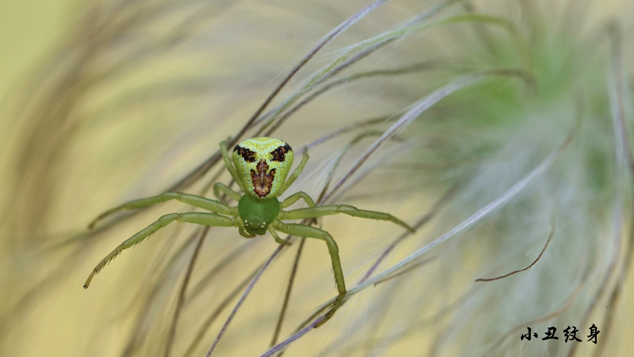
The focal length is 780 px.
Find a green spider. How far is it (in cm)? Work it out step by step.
Location: (253, 206)
Endpoints: (99, 216), (411, 228)
Size in the image = √((411 - 99)² + (228 - 216)²) = 312 px
True size ≈ 1.8 cm
Depth = focal length × true size / size in the image = 780 × 1.8 / 312 = 4.5 cm
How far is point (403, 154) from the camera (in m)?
0.05
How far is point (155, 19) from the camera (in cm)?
5.6
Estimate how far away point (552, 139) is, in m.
0.05
